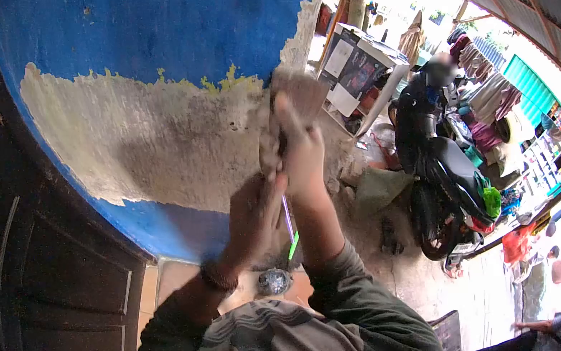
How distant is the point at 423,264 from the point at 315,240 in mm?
1785

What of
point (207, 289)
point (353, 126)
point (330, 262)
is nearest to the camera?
point (207, 289)

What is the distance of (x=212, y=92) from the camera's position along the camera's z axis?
26.7cm

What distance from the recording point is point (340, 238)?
12.12 inches

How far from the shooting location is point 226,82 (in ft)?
0.833

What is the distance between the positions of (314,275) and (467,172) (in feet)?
4.256

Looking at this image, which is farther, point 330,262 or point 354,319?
point 330,262

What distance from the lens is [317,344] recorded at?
0.647 ft

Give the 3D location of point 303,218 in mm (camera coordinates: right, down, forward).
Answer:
(31, 58, 295)

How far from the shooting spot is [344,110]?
1926 mm

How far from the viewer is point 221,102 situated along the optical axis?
0.923 feet

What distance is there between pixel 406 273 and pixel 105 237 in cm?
195.4

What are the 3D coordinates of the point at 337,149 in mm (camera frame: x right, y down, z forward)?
(542, -245, 2039)

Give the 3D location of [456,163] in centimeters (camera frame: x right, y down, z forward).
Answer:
(114.9, -7.6, 111.2)

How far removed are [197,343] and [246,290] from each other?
3.266 ft

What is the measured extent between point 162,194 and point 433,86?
6.374 ft

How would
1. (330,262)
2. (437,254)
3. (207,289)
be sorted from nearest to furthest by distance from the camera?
(207,289) < (330,262) < (437,254)

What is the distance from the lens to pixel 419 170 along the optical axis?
1.486 meters

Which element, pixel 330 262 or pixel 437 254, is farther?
pixel 437 254

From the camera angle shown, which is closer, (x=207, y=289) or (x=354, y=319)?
(x=354, y=319)

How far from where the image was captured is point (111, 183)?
1.522 ft

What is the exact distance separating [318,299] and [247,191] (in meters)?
0.216

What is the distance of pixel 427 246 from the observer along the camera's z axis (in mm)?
1490
